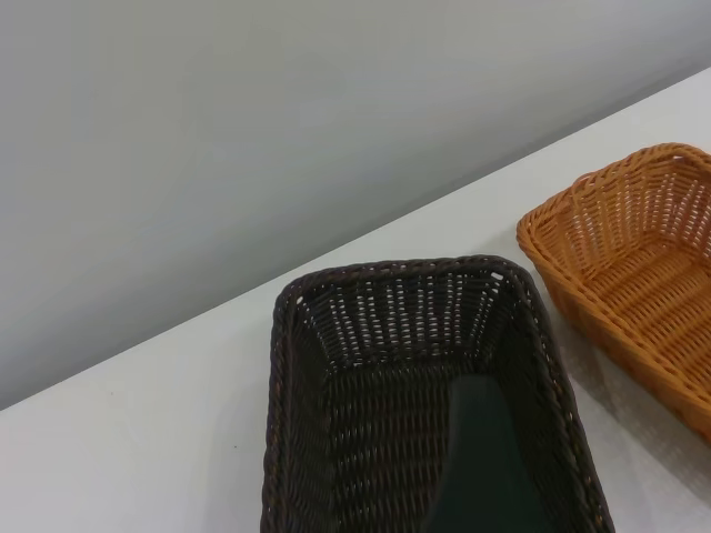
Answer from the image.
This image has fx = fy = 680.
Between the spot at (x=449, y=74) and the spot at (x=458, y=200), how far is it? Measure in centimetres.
Around 13.4 centimetres.

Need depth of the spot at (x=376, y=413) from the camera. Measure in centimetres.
Around 56.6 centimetres.

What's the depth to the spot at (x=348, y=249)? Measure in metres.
Around 0.718 metres.

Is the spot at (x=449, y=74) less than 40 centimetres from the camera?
No.

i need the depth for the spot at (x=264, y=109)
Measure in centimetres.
Around 61.6 centimetres.

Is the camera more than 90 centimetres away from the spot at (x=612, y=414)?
No.

